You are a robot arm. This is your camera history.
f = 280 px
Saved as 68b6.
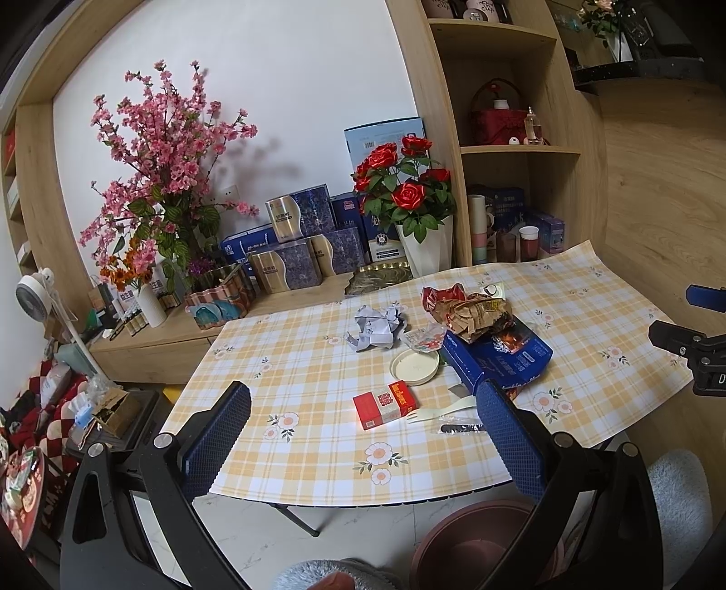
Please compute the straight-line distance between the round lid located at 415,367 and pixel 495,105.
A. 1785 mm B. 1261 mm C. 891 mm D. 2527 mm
C

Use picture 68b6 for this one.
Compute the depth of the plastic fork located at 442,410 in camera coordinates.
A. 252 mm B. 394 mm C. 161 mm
B

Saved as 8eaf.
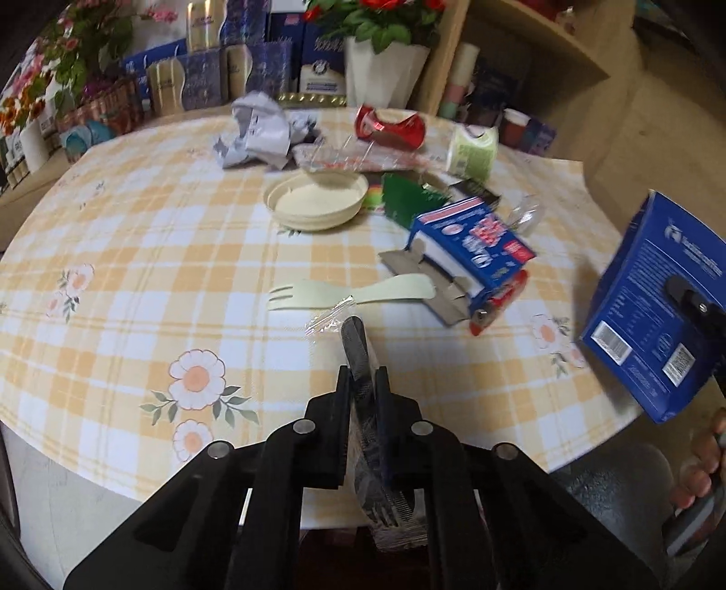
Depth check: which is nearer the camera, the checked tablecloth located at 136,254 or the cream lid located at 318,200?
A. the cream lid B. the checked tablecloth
B

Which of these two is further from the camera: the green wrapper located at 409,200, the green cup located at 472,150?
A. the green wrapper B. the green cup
B

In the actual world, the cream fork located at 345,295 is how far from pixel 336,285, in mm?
11 mm.

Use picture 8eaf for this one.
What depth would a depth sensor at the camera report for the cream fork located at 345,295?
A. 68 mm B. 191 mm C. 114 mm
B

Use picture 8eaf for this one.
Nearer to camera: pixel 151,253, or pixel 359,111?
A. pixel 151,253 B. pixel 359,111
A

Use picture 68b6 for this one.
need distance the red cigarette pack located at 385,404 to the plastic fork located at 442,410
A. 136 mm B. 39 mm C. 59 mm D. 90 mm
D

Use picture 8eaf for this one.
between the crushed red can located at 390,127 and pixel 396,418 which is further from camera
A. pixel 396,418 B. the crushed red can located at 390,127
B

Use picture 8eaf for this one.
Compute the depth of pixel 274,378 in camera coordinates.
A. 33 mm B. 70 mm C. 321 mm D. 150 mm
D

